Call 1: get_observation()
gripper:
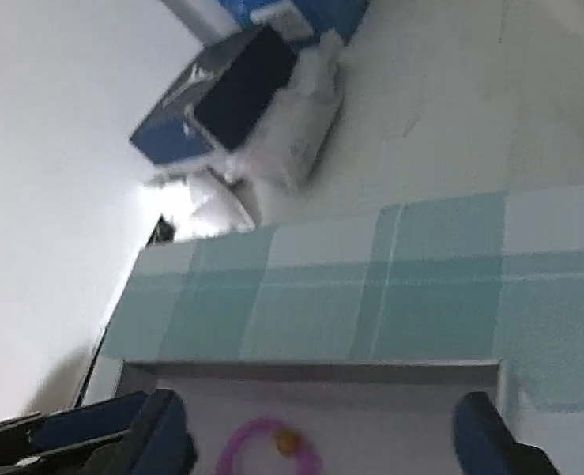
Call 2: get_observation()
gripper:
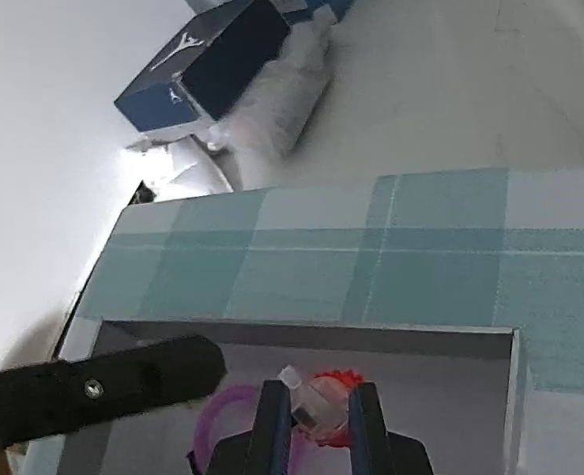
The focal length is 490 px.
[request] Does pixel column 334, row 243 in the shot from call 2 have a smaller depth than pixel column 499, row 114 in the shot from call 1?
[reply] yes
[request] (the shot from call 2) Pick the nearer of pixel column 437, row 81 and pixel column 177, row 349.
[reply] pixel column 177, row 349
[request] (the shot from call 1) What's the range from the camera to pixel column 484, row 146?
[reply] approximately 80.7cm
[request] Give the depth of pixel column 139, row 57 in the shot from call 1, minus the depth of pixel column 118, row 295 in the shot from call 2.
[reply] 78.3cm
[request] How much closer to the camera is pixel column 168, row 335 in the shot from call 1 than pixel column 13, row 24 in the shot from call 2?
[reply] 51.8cm
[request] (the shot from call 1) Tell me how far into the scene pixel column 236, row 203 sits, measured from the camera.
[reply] approximately 105.6cm
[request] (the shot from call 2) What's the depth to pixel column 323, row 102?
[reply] approximately 105.3cm
